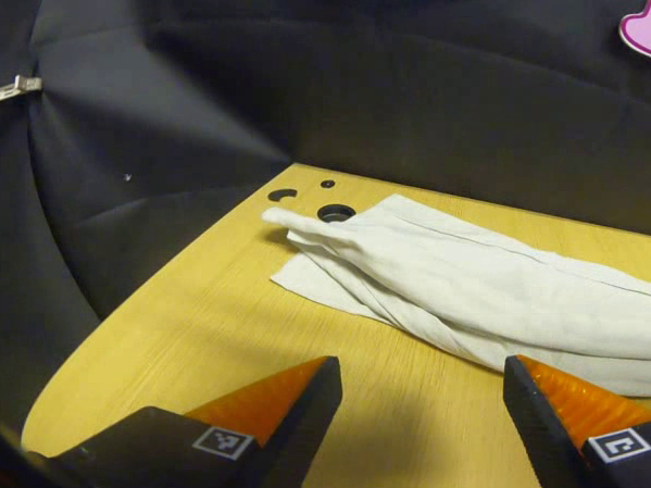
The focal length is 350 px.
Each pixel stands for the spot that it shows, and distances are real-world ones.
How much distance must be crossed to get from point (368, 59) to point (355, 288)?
0.314 metres

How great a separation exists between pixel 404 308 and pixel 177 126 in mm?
502

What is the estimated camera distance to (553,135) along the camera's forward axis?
34.7 centimetres

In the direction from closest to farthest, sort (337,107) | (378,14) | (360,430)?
(360,430) → (378,14) → (337,107)

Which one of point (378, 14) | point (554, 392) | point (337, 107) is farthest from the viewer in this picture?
point (337, 107)

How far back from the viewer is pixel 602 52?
9.19 inches

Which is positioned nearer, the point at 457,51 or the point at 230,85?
the point at 457,51

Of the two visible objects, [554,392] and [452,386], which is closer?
[554,392]

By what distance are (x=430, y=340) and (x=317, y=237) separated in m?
0.171

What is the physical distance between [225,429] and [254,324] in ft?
0.739

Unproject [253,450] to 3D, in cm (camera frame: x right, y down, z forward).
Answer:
(-2.6, 6.8, 8.4)

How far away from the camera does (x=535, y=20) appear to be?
0.822 feet

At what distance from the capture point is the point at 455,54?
1.074 ft

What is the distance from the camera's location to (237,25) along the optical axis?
393 mm

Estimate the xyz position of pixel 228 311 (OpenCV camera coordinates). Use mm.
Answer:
(-97, 74, 327)

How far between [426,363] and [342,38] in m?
0.422

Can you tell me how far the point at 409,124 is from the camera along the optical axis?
1.426 ft

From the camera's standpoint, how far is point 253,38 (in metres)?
0.404

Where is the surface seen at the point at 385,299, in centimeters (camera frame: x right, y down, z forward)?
(5.6, 6.1, 33.0)

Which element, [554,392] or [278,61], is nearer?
[554,392]

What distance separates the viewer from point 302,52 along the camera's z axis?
40.1cm

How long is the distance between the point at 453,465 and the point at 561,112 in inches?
17.16

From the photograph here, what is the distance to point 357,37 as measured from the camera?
35.9cm
